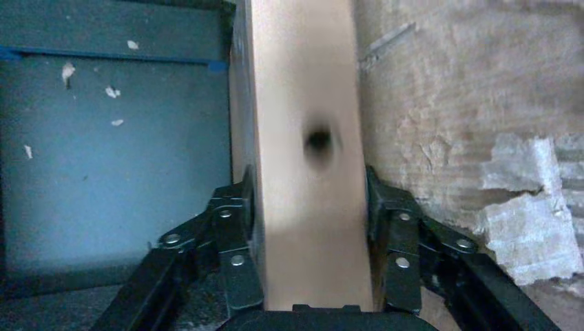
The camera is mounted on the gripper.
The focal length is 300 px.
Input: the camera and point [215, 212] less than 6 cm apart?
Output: No
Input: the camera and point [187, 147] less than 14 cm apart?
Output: No
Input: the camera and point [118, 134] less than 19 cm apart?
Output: No
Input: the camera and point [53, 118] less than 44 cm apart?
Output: Yes
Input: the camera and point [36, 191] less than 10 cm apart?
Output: No
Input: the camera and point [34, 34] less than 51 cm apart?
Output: Yes
